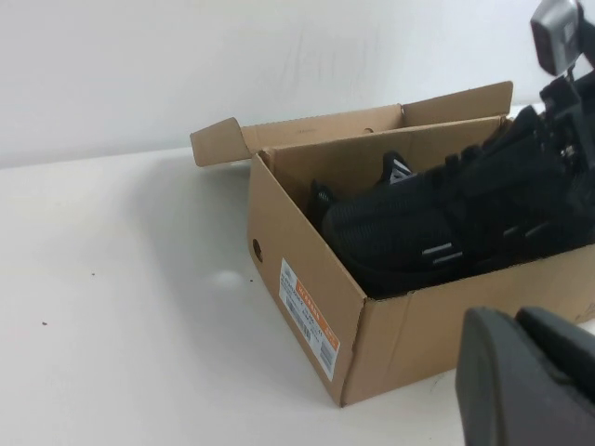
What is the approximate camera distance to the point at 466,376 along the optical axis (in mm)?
112

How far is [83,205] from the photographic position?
641mm

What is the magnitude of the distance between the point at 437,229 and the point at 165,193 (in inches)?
13.60

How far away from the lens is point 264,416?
45.1cm

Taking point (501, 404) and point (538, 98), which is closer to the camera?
point (501, 404)

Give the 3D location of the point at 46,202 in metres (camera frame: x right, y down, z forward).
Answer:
(-0.279, -0.038, 0.640)

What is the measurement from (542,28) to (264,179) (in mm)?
247

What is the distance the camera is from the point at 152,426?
435mm

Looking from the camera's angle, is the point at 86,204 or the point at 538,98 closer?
the point at 86,204

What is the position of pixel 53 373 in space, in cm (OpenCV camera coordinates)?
(-19.6, 11.2, 46.4)

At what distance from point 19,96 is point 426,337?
0.522 meters

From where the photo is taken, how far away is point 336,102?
850mm

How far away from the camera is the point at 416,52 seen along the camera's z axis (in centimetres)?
85.3

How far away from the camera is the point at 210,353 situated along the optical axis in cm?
49.4

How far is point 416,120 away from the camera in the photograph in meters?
0.799

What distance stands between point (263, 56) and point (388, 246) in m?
0.389

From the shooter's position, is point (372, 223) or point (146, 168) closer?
point (372, 223)

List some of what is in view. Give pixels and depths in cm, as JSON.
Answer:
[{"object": "printed label", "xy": [307, 313], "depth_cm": 47.5}]
